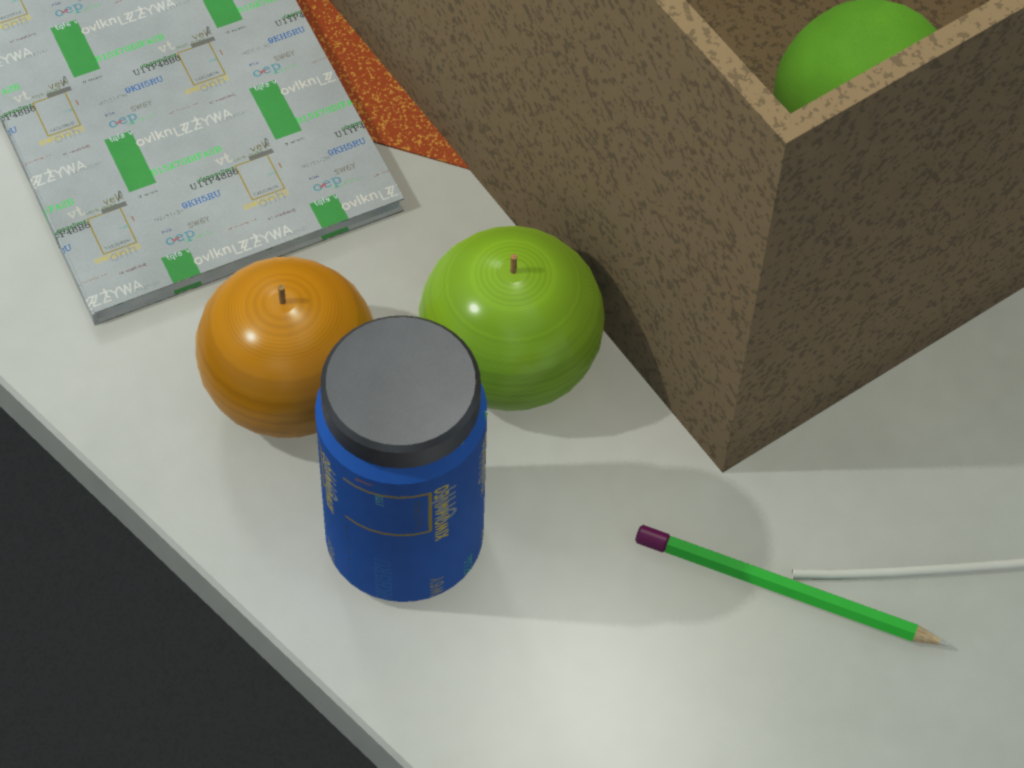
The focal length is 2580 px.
**Kindly provide the distance between the spot at 670,338 and the pencil at 784,586. Measure in millimeters. No need to be exact.**
105

**Let me know the depth of the pencil at 784,586. Measure in millimeters. No need to be exact.**
992

**Could you estimate how far the jar at 402,457 is from the camera? Measure in millimeters. No need to be exact.**
895

**I'd like to know the distance between the spot at 344,154 and the jar at 402,457. Measure in millimeters. No need to be exact.**
233

**Tell me the distance between the camera and the spot at 474,575. Measure in millimeters. No need to be exact.**
1000

**Camera-to-spot at 157,607 range? Measure in millimeters. No need to be exact.**
1744

